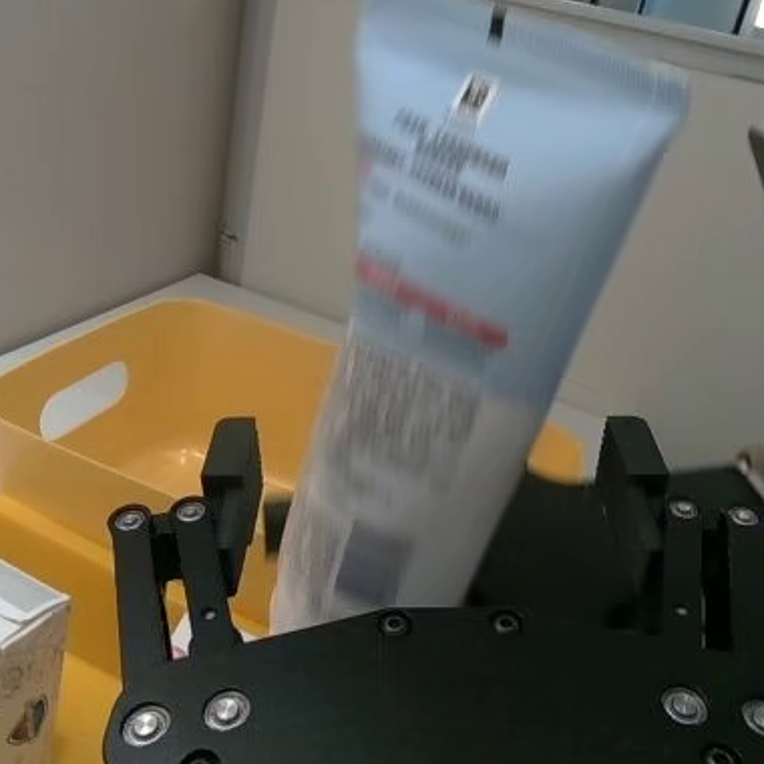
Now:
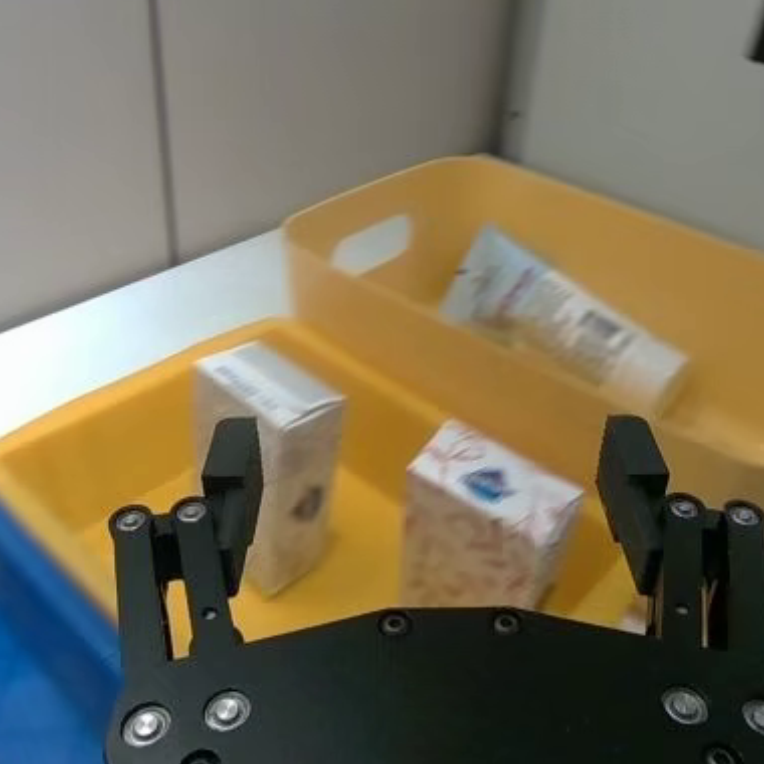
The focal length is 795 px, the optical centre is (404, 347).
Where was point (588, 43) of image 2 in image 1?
[297, 175]
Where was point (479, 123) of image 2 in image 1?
[196, 246]
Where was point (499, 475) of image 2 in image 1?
hidden
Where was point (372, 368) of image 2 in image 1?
[96, 545]
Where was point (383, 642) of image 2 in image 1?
on the gripper
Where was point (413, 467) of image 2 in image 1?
hidden
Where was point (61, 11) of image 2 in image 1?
out of view
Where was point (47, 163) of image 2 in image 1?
out of view
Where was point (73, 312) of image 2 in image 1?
out of view
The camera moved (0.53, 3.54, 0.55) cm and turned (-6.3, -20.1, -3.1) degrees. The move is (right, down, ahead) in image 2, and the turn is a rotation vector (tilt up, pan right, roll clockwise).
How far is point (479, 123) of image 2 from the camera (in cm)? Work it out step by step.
Match in image 1: (196, 246)
Lens distortion: small
Without the rotation = (196, 246) rotated by (6.3, 20.1, 3.1) degrees = (487, 155)
Parallax in y = 155 - 123 = 32 px
Pixels from centre = 155 - 347 = -192 px
Depth = (focal length * move down - pixels from centre * move ahead) / parallax = (795 * 3.54 - (-192) * 0.55) / 32 = (2814.3 - (-105.6)) / 32 = 2919.9 / 32 = 91.2 cm
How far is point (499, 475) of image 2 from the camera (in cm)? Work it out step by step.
Match in image 1: hidden, so can't triangulate
Depth by eye: about 30.1 cm
